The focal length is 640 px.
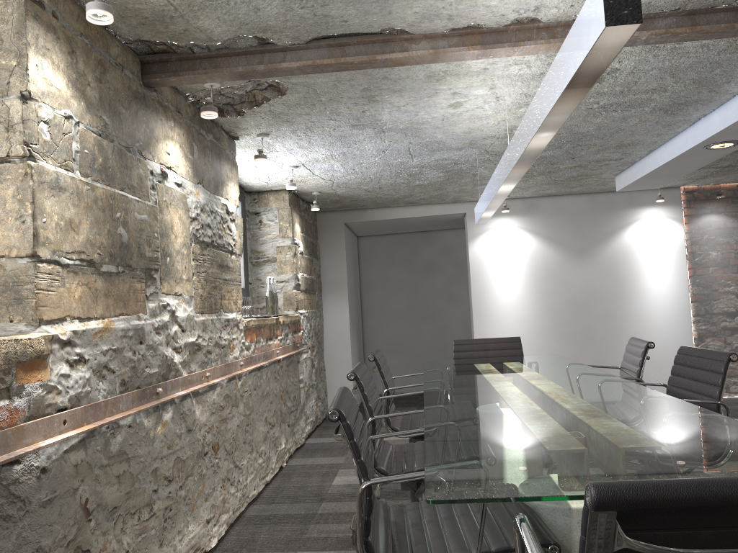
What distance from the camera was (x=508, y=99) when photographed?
3356mm

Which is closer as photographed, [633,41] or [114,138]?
[114,138]

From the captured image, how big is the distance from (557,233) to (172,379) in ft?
16.1

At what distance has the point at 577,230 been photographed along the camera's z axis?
21.6 ft

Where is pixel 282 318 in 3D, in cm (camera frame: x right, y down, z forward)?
(-64, 31, 472)

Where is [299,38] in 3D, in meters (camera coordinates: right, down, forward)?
(-0.27, -0.92, 2.47)

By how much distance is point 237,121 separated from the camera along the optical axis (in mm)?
3478

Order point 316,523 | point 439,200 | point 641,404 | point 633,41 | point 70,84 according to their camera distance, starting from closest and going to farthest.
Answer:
point 70,84 < point 641,404 < point 633,41 < point 316,523 < point 439,200

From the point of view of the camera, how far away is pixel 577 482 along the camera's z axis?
133cm

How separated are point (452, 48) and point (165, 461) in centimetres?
198

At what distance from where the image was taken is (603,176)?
18.7ft

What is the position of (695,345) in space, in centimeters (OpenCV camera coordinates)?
(326, 69, 638)

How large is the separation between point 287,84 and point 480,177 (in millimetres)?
2805

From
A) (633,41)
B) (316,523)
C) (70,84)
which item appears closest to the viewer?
(70,84)

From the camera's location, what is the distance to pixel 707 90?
340 centimetres

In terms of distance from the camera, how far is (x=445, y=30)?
8.11 feet

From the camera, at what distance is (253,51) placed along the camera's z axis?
2.55 meters

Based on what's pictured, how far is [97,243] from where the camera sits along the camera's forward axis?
2.11 meters

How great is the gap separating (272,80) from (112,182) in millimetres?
980

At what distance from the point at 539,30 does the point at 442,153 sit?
2.02 meters

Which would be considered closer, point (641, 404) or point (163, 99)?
point (641, 404)

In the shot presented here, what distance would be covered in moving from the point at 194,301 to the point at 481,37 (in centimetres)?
171

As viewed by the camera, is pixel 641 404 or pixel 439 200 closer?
pixel 641 404
